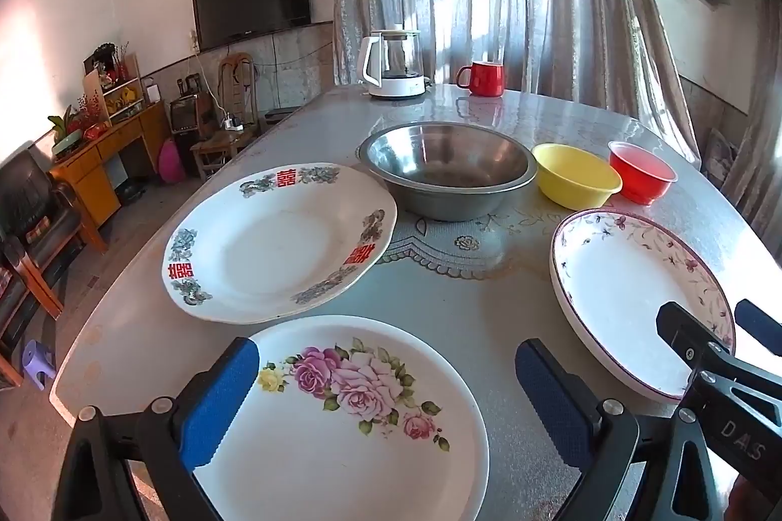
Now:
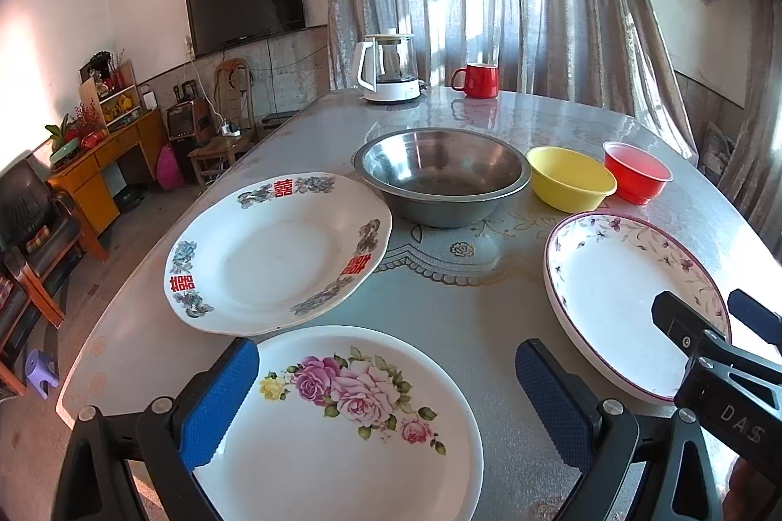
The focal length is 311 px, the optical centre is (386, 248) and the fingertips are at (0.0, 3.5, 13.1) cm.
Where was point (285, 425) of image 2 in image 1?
[283, 419]
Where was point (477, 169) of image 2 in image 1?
[482, 164]
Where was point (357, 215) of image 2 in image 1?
[361, 206]
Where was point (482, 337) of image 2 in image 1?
[486, 331]
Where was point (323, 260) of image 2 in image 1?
[325, 251]
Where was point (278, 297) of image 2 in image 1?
[279, 287]
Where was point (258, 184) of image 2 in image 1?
[261, 174]
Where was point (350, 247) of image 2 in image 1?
[353, 237]
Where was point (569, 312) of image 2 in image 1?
[576, 307]
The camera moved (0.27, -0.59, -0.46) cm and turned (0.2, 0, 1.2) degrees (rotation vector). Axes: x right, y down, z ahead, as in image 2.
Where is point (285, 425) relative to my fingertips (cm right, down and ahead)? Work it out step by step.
In image 1: (283, 419)
Lens distortion: too large to triangulate
Estimated depth: about 15.1 cm
Right of the camera: about -5.9 cm
Down from the camera: about 10.2 cm
From the fingertips = (right, down, depth) - fingertips = (-5.9, 10.2, 15.1) - (0.0, 3.5, 13.1) = (-5.9, 6.7, 2.0) cm
Would closing now pinch that exact spot? no
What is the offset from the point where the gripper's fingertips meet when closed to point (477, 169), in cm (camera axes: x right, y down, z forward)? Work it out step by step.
In image 1: (482, 164)
Lens distortion: small
Without the rotation = (482, 164) rotated by (-0.2, 0, -1.2) degrees = (480, 163)
Shift in y = 163 - 169 = -6 px, too small to triangulate
Estimated depth: about 32.9 cm
Right of the camera: about 10.2 cm
Down from the camera: about -8.9 cm
From the fingertips = (right, down, depth) - fingertips = (10.2, -8.9, 32.9) - (0.0, 3.5, 13.1) = (10.2, -12.4, 19.8) cm
Would closing now pinch that exact spot? no
